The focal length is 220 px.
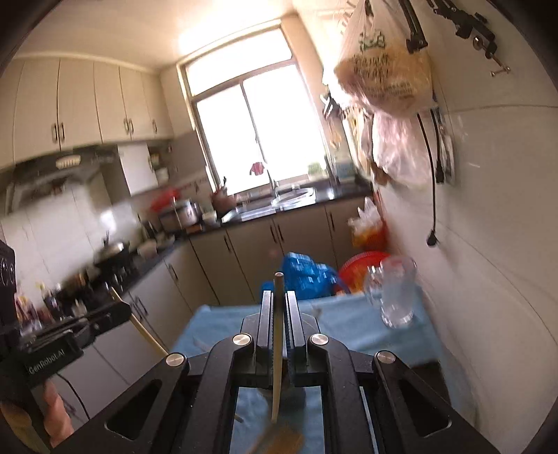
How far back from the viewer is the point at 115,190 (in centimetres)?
137.5

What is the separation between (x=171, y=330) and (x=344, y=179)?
1764 mm

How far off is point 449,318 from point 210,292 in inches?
69.67

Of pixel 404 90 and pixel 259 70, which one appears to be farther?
pixel 259 70

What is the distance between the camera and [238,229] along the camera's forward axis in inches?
61.36

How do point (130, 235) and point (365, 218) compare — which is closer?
point (365, 218)

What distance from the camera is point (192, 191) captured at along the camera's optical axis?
2065mm

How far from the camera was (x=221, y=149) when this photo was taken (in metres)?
1.973

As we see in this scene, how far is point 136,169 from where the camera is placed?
56.54 inches

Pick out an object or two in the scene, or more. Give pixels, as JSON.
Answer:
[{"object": "glass mug", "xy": [398, 293]}]

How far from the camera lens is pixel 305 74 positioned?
1470 millimetres

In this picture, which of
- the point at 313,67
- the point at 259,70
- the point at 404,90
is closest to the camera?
the point at 404,90

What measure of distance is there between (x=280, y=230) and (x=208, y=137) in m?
1.294

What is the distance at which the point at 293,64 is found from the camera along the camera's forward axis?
1511 mm

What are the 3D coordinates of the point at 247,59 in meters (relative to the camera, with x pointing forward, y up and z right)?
(1.552, 1.819, -0.278)

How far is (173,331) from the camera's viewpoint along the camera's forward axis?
1.273 meters

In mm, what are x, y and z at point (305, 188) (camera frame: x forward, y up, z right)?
(1848, 466, 266)

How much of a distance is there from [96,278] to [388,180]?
1.904 m
